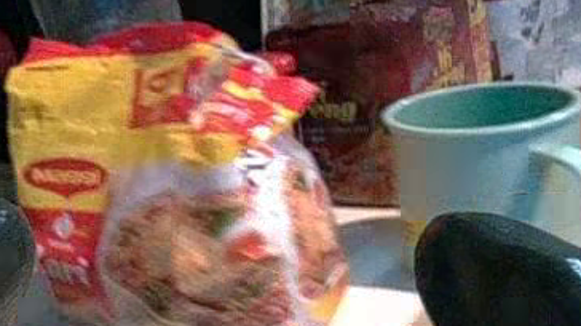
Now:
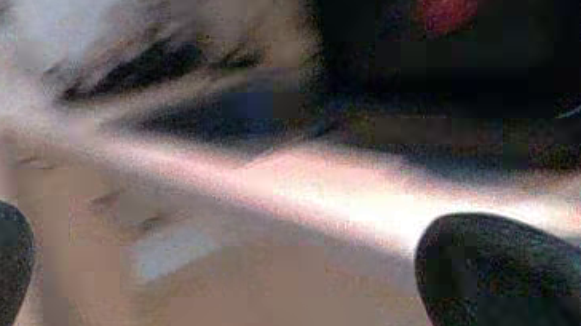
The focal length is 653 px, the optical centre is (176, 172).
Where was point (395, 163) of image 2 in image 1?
out of view
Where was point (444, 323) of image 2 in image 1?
on the gripper
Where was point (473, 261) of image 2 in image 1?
on the gripper
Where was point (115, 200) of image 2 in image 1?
out of view
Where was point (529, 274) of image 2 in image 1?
on the gripper
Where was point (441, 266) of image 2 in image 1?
on the gripper
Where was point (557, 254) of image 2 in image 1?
on the gripper
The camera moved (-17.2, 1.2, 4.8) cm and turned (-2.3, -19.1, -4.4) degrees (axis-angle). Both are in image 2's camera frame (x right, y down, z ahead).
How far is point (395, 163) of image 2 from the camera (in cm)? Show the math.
Same point in image 1: out of view, so can't triangulate
Estimated depth ≈ 57.3 cm
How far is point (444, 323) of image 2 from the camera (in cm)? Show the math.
Same point in image 1: it moves with the camera, so can't triangulate
Estimated depth ≈ 9.6 cm
